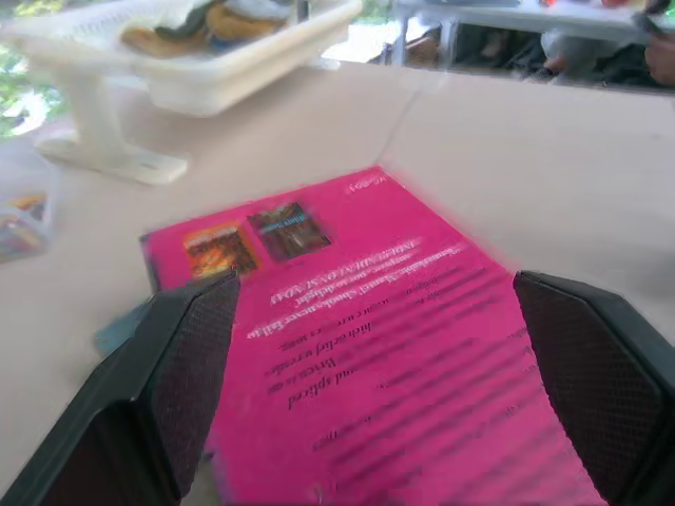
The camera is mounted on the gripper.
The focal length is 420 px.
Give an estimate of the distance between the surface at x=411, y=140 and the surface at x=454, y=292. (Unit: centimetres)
My estimate is 24.6 cm.
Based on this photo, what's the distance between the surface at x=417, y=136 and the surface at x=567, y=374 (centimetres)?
35.3 cm
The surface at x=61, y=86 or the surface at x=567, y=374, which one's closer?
The surface at x=567, y=374, I think.
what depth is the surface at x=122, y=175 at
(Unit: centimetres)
The surface at x=122, y=175 sits about 34.6 cm away.
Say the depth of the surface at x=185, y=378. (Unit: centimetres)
Estimated at 6.8 cm.
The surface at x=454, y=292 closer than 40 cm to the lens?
Yes
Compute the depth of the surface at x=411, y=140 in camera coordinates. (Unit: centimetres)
The depth is 39.4 cm.
